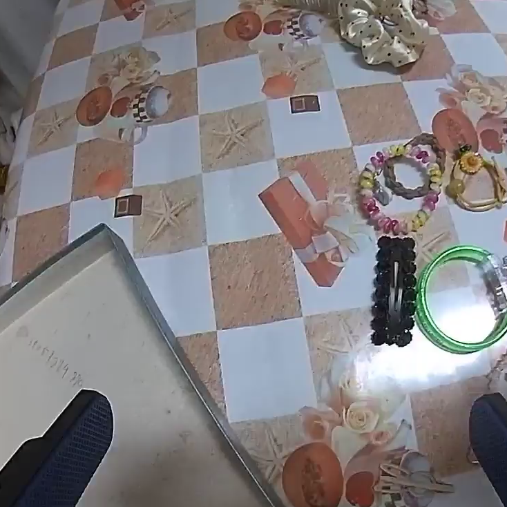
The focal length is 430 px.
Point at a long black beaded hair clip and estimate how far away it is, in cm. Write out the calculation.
Position in the image: (393, 300)
Opposite edges: (392, 344), (398, 237)
Span in pixels = √((398 - 392)² + (344 - 237)²) = 107 px
Actual span ≈ 8.0 cm
Distance = focal length · actual span / span in pixels = 430 · 8.0 / 107 = 32.1 cm
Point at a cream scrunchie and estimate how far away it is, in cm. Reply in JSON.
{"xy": [396, 41], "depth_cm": 34.1}
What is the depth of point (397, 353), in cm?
28.9
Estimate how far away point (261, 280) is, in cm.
31.4
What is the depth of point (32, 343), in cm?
30.4
